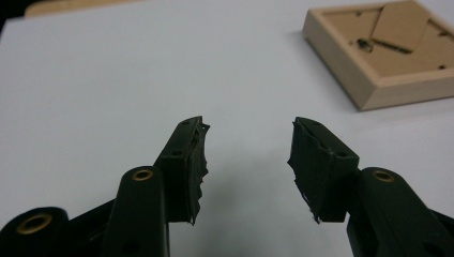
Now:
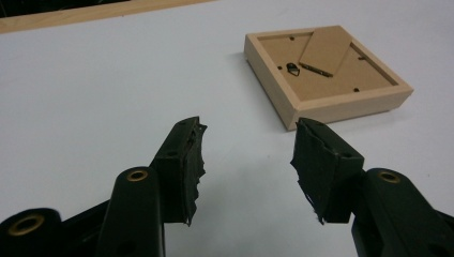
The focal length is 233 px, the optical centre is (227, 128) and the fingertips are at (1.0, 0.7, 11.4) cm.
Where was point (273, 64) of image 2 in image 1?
[342, 40]
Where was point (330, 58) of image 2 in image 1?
[407, 34]
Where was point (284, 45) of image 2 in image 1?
[352, 21]
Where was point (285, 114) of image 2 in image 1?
[358, 92]
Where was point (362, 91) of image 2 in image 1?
[448, 68]
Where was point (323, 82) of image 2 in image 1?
[402, 59]
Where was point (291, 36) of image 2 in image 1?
[358, 12]
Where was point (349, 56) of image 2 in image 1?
[428, 32]
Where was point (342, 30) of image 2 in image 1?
[416, 5]
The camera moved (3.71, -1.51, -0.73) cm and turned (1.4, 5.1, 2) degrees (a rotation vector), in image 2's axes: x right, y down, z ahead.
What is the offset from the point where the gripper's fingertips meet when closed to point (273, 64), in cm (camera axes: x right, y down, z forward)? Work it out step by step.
In image 1: (342, 40)
Lens distortion: small
Without the rotation = (342, 40) rotated by (-1.4, -5.1, -2) degrees = (314, 46)
Shift in x = 314 - 273 = 41 px
Pixels from centre = 314 - 227 = 87 px
Depth = (focal length · move right - pixels from centre · move ahead) / shift = (233 · 3.71 - 87 · (-0.73)) / 41 = (864.43 - (-63.51)) / 41 = 927.94 / 41 = 22.6 cm
Right of the camera = (x - centre x) · depth / focal length = (273 - 227) · 22.6 / 233 = 4.5 cm
Down from the camera = (y - centre y) · depth / focal length = (64 - 128) · 22.6 / 233 = -6.2 cm
Offset = (right, down, depth) - fingertips = (4.5, -6.2, 22.6) - (1.0, 0.7, 11.4) = (3.5, -6.9, 11.2) cm
Would closing now pinch that exact spot? no
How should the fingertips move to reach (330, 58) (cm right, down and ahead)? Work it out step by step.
In image 1: (407, 34)
Lens distortion: small
Without the rotation = (407, 34) rotated by (-1.4, -5.1, -2) degrees = (372, 41)
Shift in x = 372 - 330 = 42 px
Pixels from centre = 372 - 227 = 145 px
Depth = (focal length · move right - pixels from centre · move ahead) / shift = (233 · 3.71 - 145 · (-0.73)) / 42 = (864.43 - (-105.85)) / 42 = 970.28 / 42 = 23.1 cm
Right of the camera = (x - centre x) · depth / focal length = (330 - 227) · 23.1 / 233 = 10.2 cm
Down from the camera = (y - centre y) · depth / focal length = (58 - 128) · 23.1 / 233 = -6.9 cm
Offset = (right, down, depth) - fingertips = (10.2, -6.9, 23.1) - (1.0, 0.7, 11.4) = (9.2, -7.6, 11.7) cm
Would closing now pinch that exact spot? no
